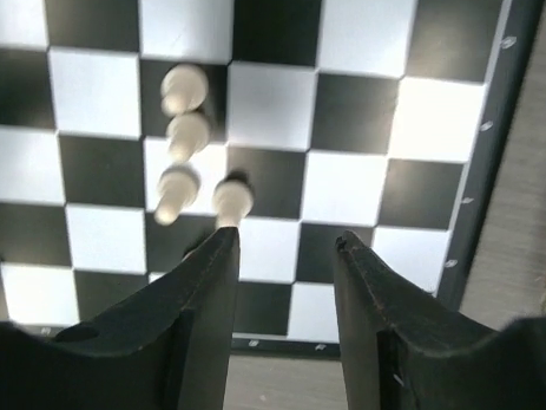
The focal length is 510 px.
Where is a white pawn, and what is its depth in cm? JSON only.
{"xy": [190, 124], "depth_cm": 18.9}
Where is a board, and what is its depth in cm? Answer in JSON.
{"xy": [360, 52], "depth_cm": 18.3}
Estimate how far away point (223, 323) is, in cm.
11.3
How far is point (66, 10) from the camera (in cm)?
17.5
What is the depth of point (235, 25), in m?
0.18
